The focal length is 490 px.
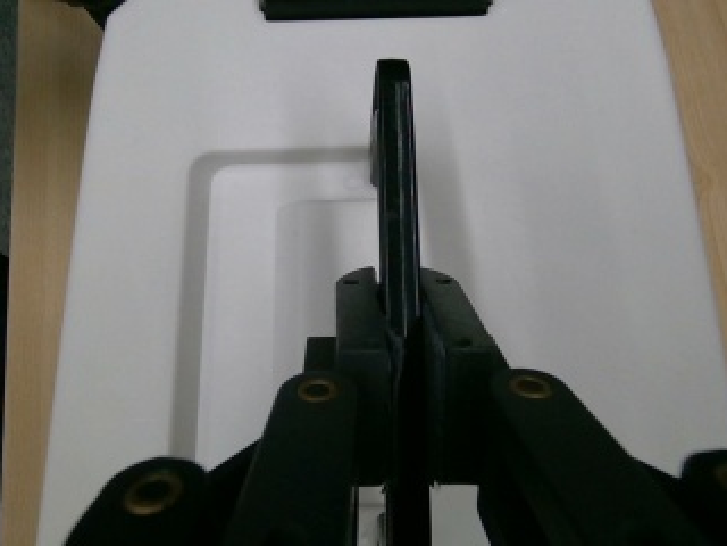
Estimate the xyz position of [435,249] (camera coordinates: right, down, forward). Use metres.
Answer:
(0.025, -0.008, 0.172)

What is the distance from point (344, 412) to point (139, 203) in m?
0.151

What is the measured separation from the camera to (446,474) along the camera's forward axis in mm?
78

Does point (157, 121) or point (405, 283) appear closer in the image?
point (405, 283)

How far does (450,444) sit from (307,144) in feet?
0.451

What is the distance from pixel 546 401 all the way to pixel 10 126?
122.6cm

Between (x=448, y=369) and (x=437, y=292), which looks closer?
(x=448, y=369)

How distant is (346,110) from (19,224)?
0.771ft

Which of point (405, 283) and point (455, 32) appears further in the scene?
point (455, 32)

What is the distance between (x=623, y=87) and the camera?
0.185m

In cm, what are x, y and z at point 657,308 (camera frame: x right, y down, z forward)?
(9.7, 1.2, 16.4)

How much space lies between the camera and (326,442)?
2.41 inches

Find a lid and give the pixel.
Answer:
[553,205]

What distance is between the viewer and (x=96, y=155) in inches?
7.44

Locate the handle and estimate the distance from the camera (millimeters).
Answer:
[394,171], 97 millimeters

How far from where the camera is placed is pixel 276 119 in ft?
0.622

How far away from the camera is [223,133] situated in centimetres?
18.9

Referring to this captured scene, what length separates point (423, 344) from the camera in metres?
0.089

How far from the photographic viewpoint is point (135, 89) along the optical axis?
0.640 ft
